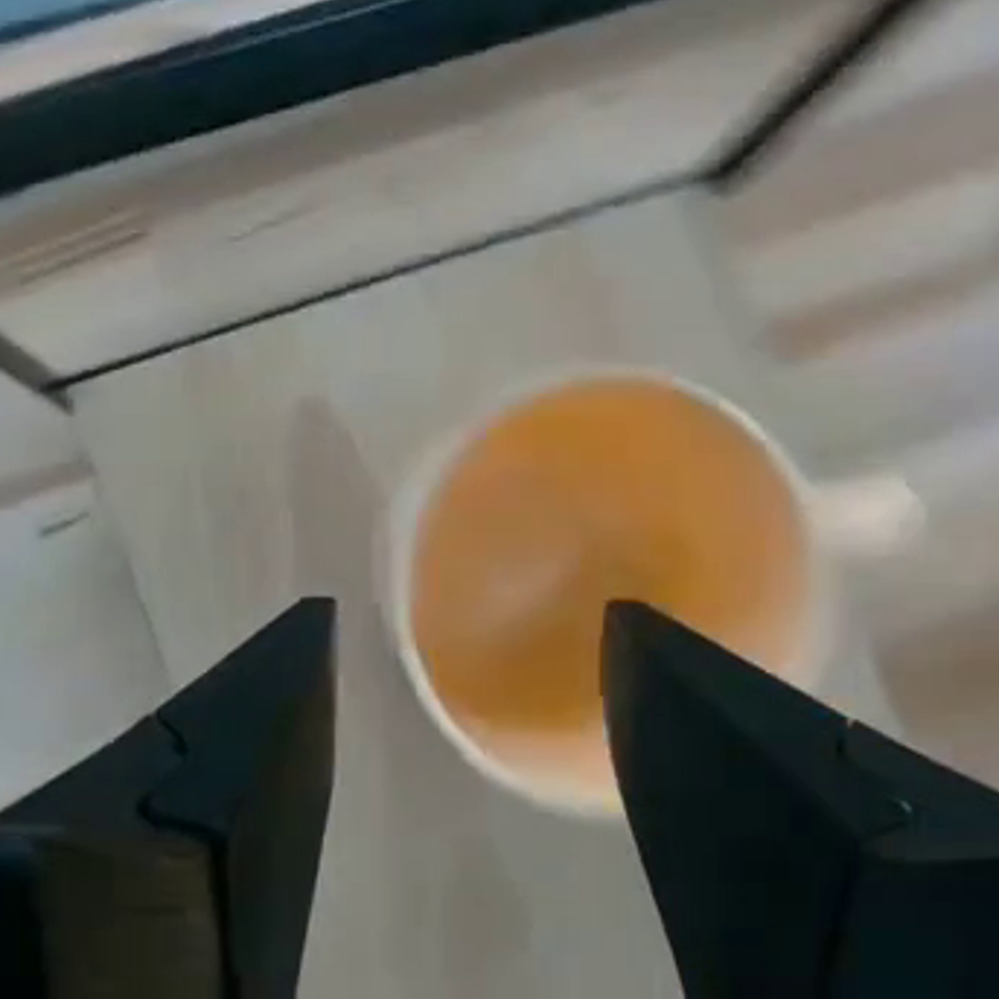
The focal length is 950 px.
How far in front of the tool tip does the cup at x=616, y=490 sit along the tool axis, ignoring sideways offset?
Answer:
10 centimetres.
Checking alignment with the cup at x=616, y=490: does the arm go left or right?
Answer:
Right.
